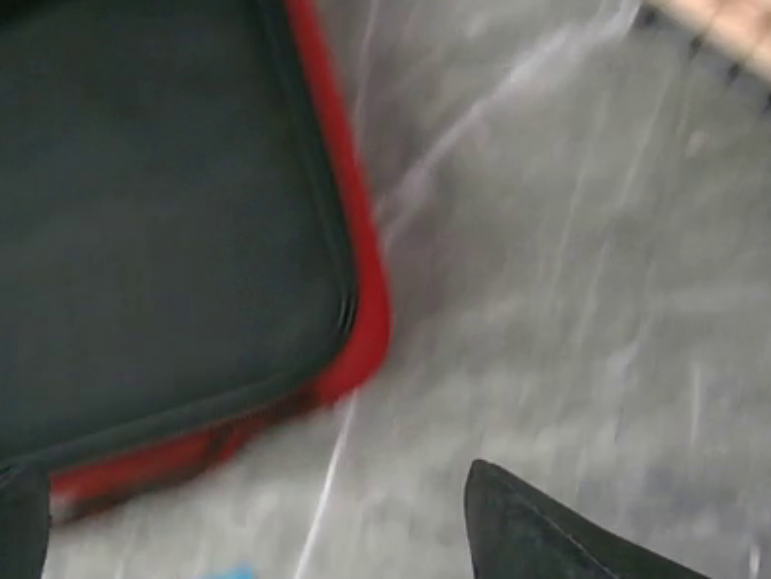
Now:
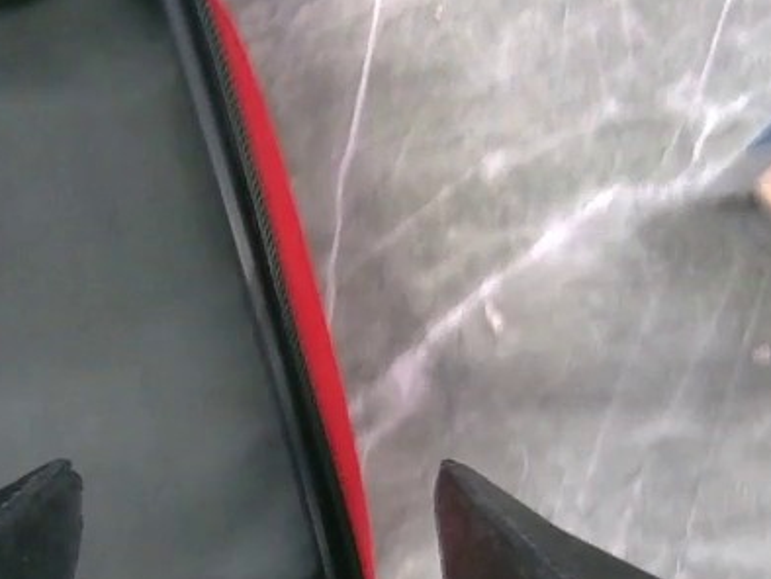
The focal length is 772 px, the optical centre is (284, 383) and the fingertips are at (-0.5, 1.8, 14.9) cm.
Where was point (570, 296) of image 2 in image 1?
[536, 113]
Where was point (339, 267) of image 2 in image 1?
[365, 107]
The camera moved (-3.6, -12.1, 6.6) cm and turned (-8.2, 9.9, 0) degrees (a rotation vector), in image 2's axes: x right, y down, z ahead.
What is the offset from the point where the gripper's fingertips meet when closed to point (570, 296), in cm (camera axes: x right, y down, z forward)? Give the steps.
Same point in image 1: (536, 113)
Lens distortion: small
Without the rotation = (536, 113) rotated by (8.2, -9.9, 0) degrees = (406, -4)
Parallax in y = -4 - 296 = -300 px
Pixels from centre = -4 - 383 = -387 px
Depth = (focal length * move down - pixels from centre * move ahead) / parallax = (772 * (-12.1) - (-387) * 6.6) / (-300) = (-9341.2 - (-2554.2)) / (-300) = -6787 / (-300) = 22.6 cm
Right of the camera = (x - centre x) * depth / focal length = (570 - 284) * 22.6 / 772 = 8.4 cm
Down from the camera = (y - centre y) * depth / focal length = (296 - 383) * 22.6 / 772 = -2.5 cm
From the fingertips = (right, down, depth) - fingertips = (8.4, -2.5, 22.6) - (-0.5, 1.8, 14.9) = (8.9, -4.3, 7.7) cm
Would the fingertips close on that exact spot? no
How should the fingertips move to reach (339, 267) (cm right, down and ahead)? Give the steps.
Same point in image 1: (365, 107)
Lens distortion: small
Without the rotation = (365, 107) rotated by (8.2, -9.9, 0) degrees = (232, -24)
Parallax in y = -24 - 267 = -291 px
Pixels from centre = -24 - 383 = -407 px
Depth = (focal length * move down - pixels from centre * move ahead) / parallax = (772 * (-12.1) - (-407) * 6.6) / (-291) = (-9341.2 - (-2686.2)) / (-291) = -6655 / (-291) = 22.9 cm
Right of the camera = (x - centre x) * depth / focal length = (339 - 284) * 22.9 / 772 = 1.6 cm
Down from the camera = (y - centre y) * depth / focal length = (267 - 383) * 22.9 / 772 = -3.4 cm
From the fingertips = (right, down, depth) - fingertips = (1.6, -3.4, 22.9) - (-0.5, 1.8, 14.9) = (2.1, -5.2, 8.0) cm
Would the fingertips close on that exact spot? no
